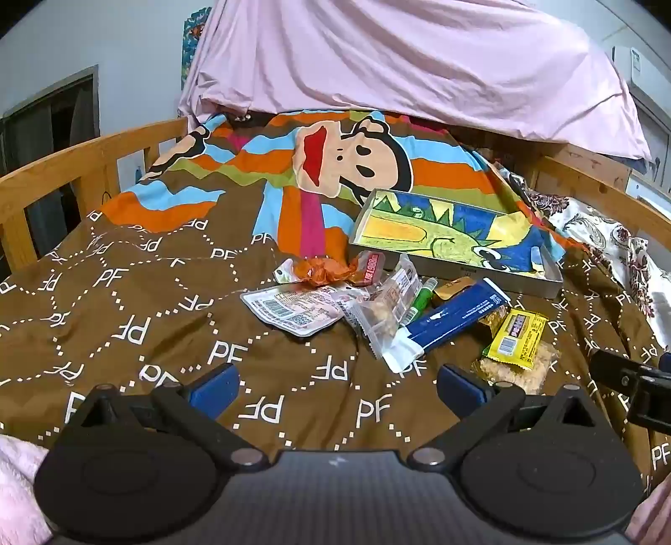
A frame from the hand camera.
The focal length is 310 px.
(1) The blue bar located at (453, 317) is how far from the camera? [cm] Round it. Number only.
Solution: 33
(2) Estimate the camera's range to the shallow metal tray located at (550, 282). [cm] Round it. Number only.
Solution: 40
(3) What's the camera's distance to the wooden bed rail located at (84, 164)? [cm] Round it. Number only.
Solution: 36
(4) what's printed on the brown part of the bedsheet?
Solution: It has white lettering and dotted lines scattered over the brown.
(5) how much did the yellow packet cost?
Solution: Can't tell the price of the yellow packet from this photo.
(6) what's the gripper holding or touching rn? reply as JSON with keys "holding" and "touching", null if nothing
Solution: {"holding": null, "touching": null}
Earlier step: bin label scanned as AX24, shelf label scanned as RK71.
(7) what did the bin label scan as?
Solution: The bin label scanned as AX24.
